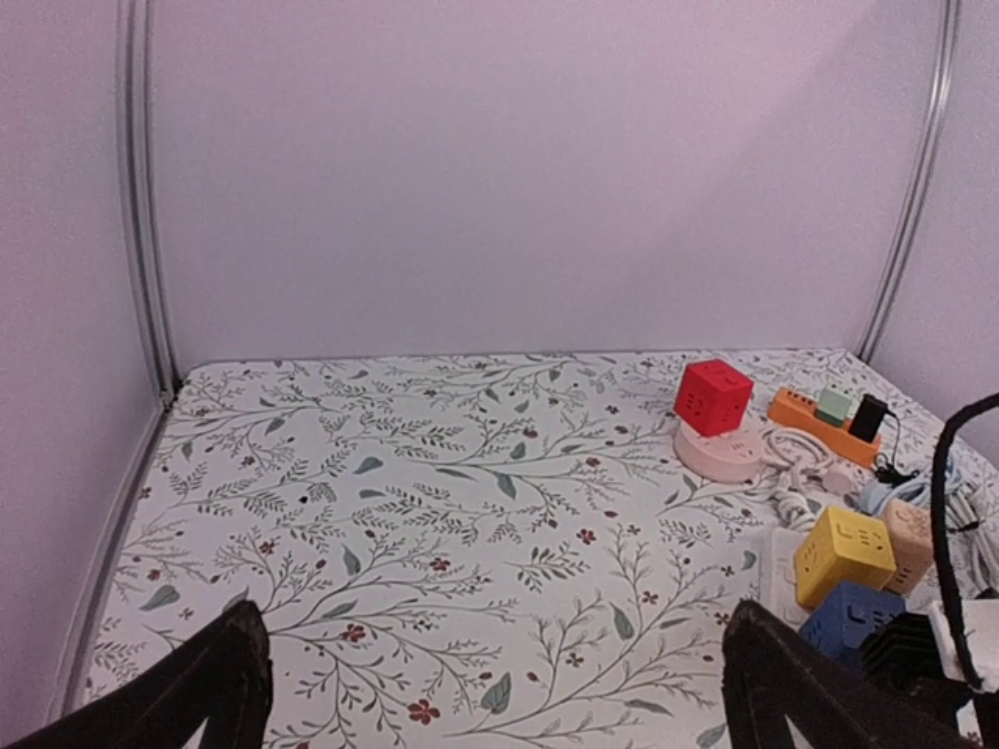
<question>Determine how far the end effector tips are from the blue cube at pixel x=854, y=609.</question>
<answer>30.2 centimeters</answer>
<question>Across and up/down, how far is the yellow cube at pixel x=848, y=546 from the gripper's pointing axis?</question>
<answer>25.5 centimeters to the right; 16.3 centimeters down</answer>
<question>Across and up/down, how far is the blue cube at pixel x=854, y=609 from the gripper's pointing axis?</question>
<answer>22.8 centimeters to the right; 16.3 centimeters down</answer>
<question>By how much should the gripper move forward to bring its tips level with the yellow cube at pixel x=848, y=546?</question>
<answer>16.9 centimeters</answer>
